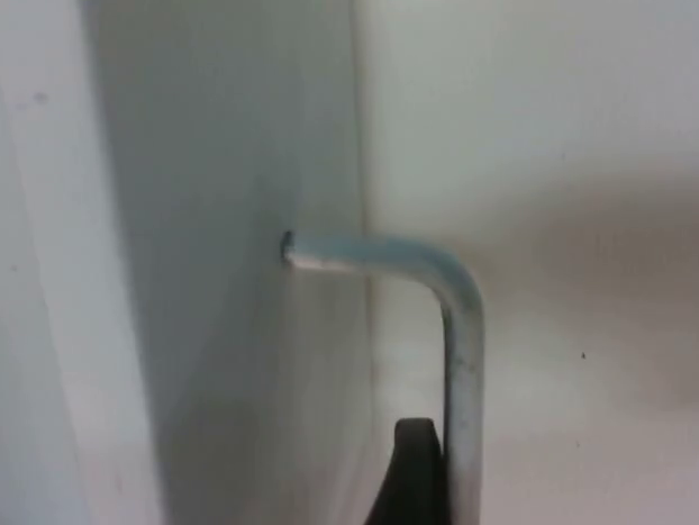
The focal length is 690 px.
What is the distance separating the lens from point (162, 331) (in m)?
0.075

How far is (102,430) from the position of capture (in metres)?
0.076

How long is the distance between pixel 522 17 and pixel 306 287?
6.4cm

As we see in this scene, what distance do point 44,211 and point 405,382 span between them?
0.352ft

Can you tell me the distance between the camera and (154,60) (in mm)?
71

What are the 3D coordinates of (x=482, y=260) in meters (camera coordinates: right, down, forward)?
(0.028, 0.000, 0.144)

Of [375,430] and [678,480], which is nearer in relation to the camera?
[678,480]

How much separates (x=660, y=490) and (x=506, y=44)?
94 millimetres

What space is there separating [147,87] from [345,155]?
0.069m

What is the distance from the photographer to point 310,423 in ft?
0.397

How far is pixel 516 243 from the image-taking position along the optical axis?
14.0cm

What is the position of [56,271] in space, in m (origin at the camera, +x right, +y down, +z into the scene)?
(-0.029, 0.001, 0.070)

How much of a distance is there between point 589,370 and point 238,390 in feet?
0.260

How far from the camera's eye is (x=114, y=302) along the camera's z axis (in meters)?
0.070

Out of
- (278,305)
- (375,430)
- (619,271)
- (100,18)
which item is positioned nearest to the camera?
(100,18)

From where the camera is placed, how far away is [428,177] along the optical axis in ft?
0.473

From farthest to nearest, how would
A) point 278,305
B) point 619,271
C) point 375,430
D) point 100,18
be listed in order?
point 375,430 → point 619,271 → point 278,305 → point 100,18

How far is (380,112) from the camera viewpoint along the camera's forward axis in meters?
0.145

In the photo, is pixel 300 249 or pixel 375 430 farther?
pixel 375 430

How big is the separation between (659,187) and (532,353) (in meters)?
0.042

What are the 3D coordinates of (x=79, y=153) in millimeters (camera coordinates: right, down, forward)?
(-25, -10, 65)

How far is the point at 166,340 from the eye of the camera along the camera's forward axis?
0.076 metres

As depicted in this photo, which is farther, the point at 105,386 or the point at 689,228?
the point at 689,228
